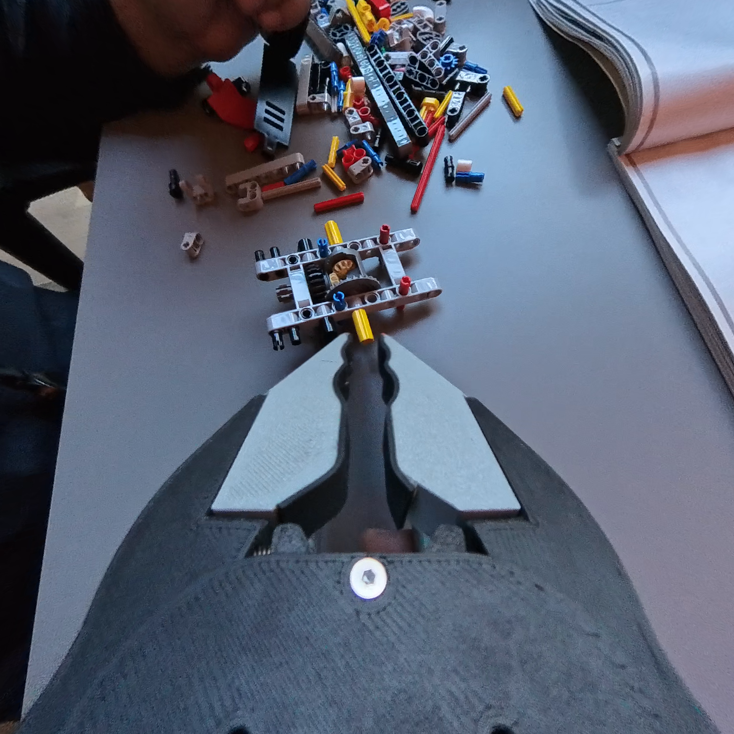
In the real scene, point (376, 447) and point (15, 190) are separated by 15 in, point to point.
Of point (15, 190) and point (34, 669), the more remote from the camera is point (15, 190).
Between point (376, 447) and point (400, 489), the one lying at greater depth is point (376, 447).
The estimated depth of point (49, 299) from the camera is 11 in.
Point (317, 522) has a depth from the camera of 3 in.
